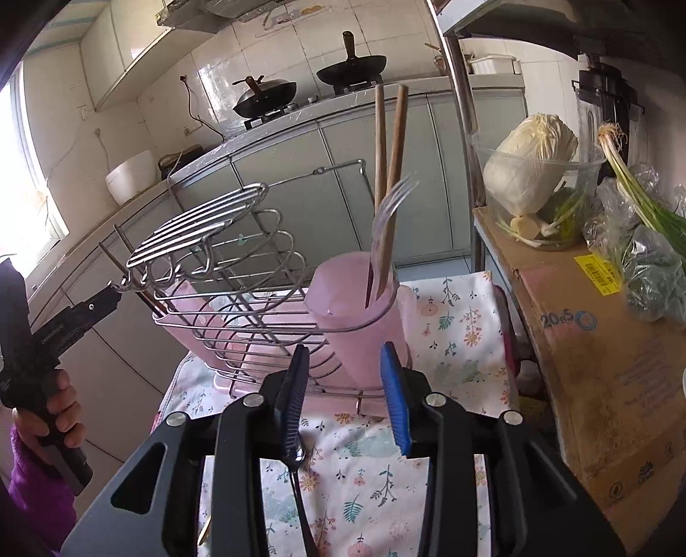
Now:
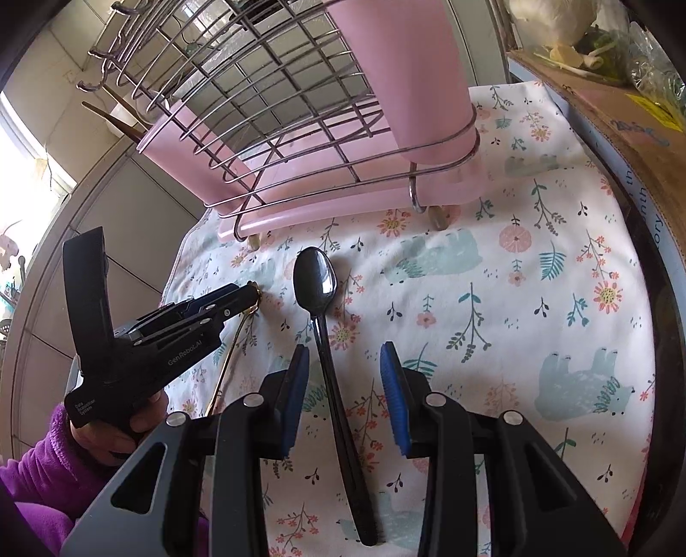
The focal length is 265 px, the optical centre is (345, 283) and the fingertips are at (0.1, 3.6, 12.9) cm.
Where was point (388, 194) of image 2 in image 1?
[342, 402]
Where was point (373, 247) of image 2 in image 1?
[330, 428]
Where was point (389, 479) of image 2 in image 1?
out of view
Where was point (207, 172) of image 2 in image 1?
[208, 350]
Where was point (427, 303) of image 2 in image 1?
[360, 473]
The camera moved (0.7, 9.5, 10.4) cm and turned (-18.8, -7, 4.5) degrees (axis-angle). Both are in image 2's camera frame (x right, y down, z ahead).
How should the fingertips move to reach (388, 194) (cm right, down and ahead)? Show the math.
In image 1: (342, 402)
Lens distortion: too large to triangulate
Estimated depth ≈ 16.9 cm
Right of the camera ≈ 2.9 cm
Down from the camera ≈ -5.9 cm
Offset = (right, down, depth) − fingertips = (2.9, -5.9, 16.9) − (0.1, 3.6, 12.9) = (2.8, -9.5, 4.0) cm
Between the fingers? no
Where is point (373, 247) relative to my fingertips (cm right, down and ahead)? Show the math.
In image 1: (330, 428)
Lens distortion: too large to triangulate
Estimated depth ≈ 19.4 cm
Right of the camera = (x − centre x) × depth / focal length = (373 − 345) × 19.4 / 265 = 2.0 cm
Down from the camera = (y − centre y) × depth / focal length = (247 − 283) × 19.4 / 265 = -2.6 cm
Offset = (right, down, depth) − fingertips = (2.0, -2.6, 19.4) − (0.1, 3.6, 12.9) = (1.9, -6.2, 6.5) cm
Between the fingers? no
